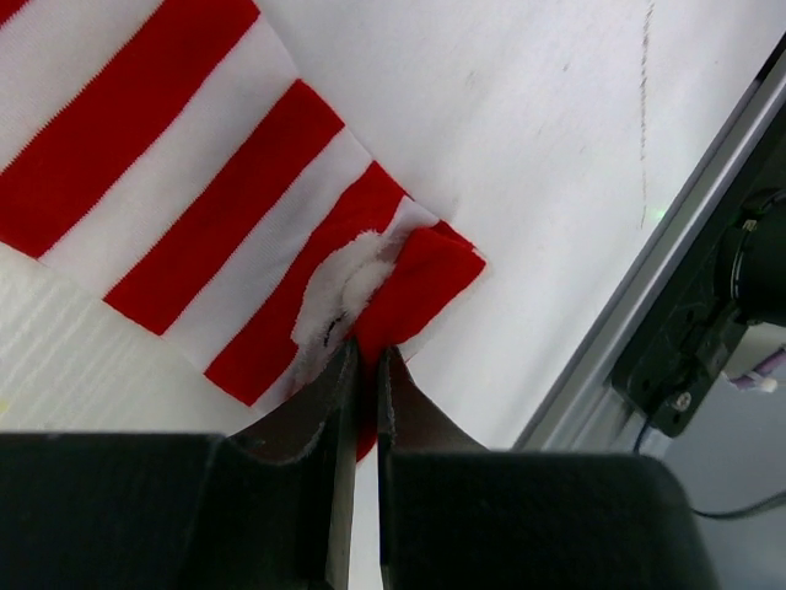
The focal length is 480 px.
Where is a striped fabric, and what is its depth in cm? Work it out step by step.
Position in the image: (178, 175)
Opposite edges: (79, 283), (303, 82)
Apparent size = √((303 - 79)² + (283 - 82)²) = 301 px
True size ≈ 7.8 cm
Distance = focal length × true size / apparent size = 480 × 7.8 / 301 = 12.4 cm
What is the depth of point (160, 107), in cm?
11.7
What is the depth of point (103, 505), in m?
0.032
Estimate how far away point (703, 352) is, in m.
0.243
